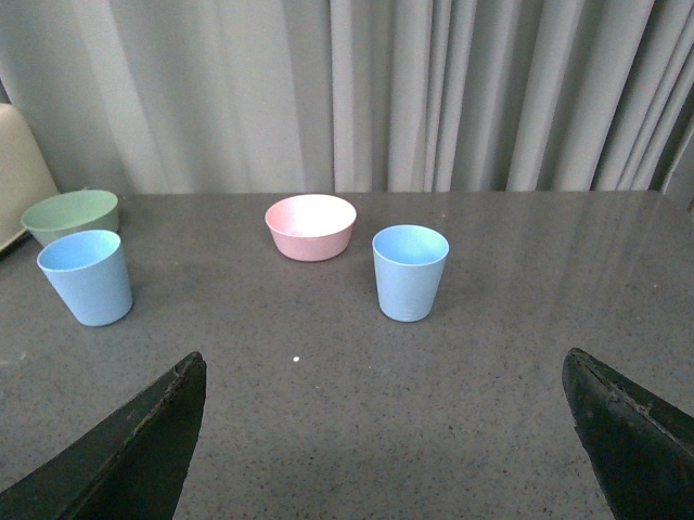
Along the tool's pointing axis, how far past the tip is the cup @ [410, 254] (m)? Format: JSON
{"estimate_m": 0.343}

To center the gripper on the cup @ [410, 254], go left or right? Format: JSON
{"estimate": "right"}

